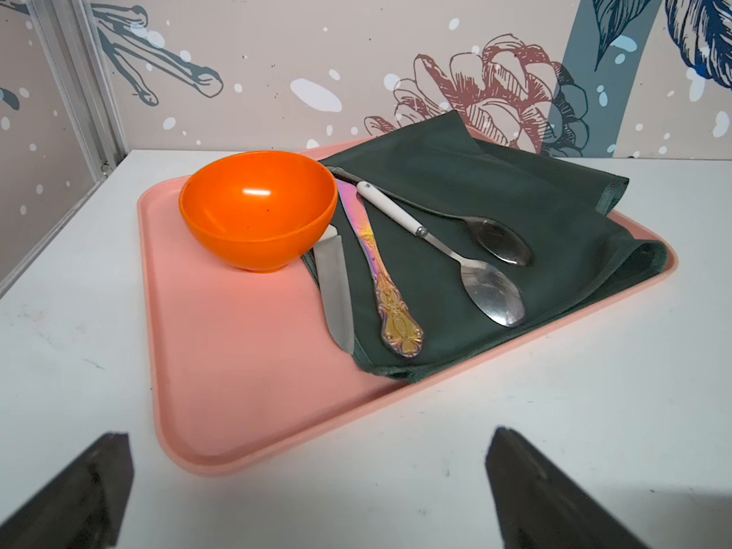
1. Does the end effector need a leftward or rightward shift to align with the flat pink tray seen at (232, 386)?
I'd say left.
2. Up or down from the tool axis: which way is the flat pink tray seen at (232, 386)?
Shift down.
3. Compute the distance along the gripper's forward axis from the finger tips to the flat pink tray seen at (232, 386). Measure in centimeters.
Around 9.4 cm forward.
